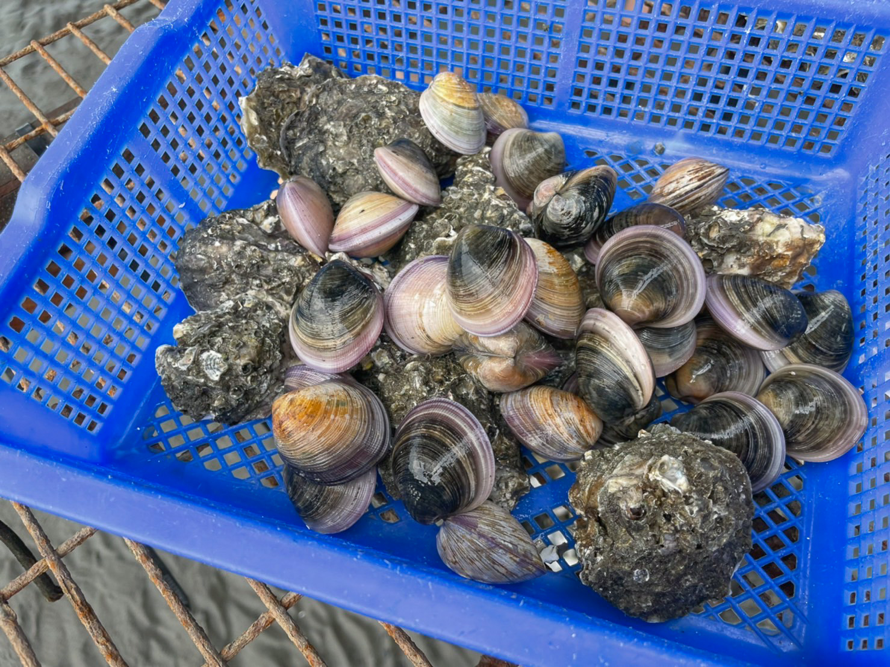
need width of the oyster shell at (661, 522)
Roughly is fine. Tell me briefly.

Somewhere near 94 mm.

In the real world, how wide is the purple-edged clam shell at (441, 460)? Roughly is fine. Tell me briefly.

The purple-edged clam shell at (441, 460): about 64 mm.

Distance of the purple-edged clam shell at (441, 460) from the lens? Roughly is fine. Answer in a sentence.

The camera is 420 mm from the purple-edged clam shell at (441, 460).

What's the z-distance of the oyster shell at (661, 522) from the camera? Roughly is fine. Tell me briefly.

Looks like 387 mm.

